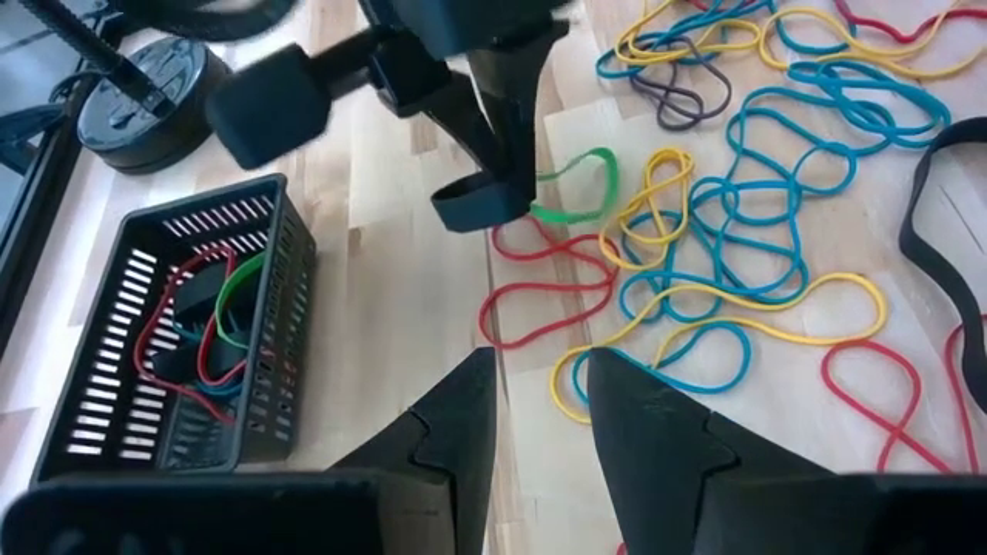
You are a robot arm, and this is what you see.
Q: how far do I still have to push forward to be even with the black slotted bin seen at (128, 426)
Reply in plain English.
A: The axial distance from the jaws to the black slotted bin is 122 millimetres.
Q: Gripper needs to go left or right to reach the black slotted bin? Reply in plain English.
A: Aligning the TCP with the black slotted bin requires a shift to the left.
